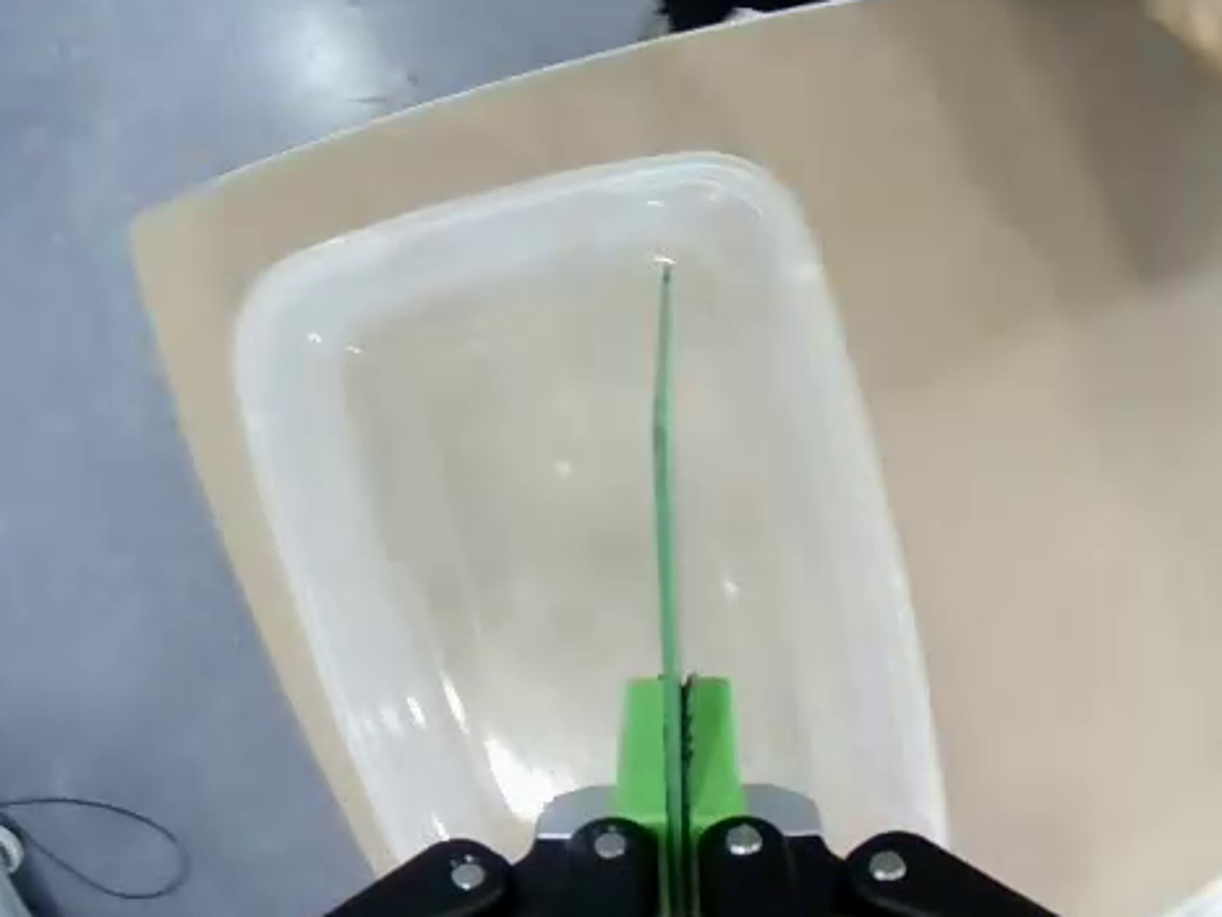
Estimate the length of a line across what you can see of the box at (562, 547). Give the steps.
Actual span ≈ 21.5 cm
Edges: (294, 604), (882, 481)
Apparent span = √((882 − 294)² + (604 − 481)²) = 601 px
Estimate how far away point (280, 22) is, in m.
1.116
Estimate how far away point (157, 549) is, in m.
1.173
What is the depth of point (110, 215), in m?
1.106
